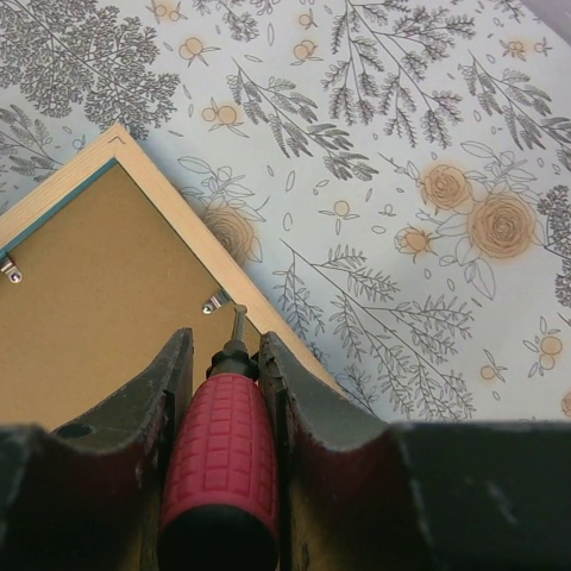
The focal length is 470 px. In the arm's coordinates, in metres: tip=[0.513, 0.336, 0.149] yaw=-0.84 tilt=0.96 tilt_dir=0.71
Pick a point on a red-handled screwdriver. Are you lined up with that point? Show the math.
Red-handled screwdriver: pixel (219, 496)
Spot straight below the gripper: (225, 342)
Offset right in the picture ≈ -0.003 m
Offset up in the picture ≈ -0.024 m
Picture right, in the arm's axes = (cos(yaw), sin(yaw)) = (cos(-0.84), sin(-0.84)) = (0.667, -0.745)
Picture up, in the arm's axes = (-sin(yaw), cos(yaw)) = (0.745, 0.667)
Move = offset right × picture right + offset up × picture up = -0.003 × (0.667, -0.745) + (-0.024) × (0.745, 0.667) = (-0.020, -0.014) m
New position = tip + move = (0.513, 0.336) + (-0.020, -0.014) = (0.493, 0.322) m
Distance to move = √((-0.020)² + (-0.014)²) = 0.024 m
Lined up (within 0.02 m)? 0.024 ≥ 0.02, so no
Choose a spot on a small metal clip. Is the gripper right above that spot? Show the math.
Small metal clip: pixel (5, 264)
Spot straight below the gripper: (225, 342)
Offset right in the picture ≈ -0.125 m
Offset up in the picture ≈ 0.040 m
Picture right, in the arm's axes = (cos(yaw), sin(yaw)) = (cos(-0.84), sin(-0.84)) = (0.667, -0.745)
Picture up, in the arm's axes = (-sin(yaw), cos(yaw)) = (0.745, 0.667)
Move = offset right × picture right + offset up × picture up = -0.125 × (0.667, -0.745) + 0.040 × (0.745, 0.667) = (-0.054, 0.120) m
New position = tip + move = (0.513, 0.336) + (-0.054, 0.120) = (0.459, 0.456) m
Distance to move = √((-0.054)² + 0.120²) = 0.132 m
Lined up (within 0.02 m)? 0.132 ≥ 0.02, so no
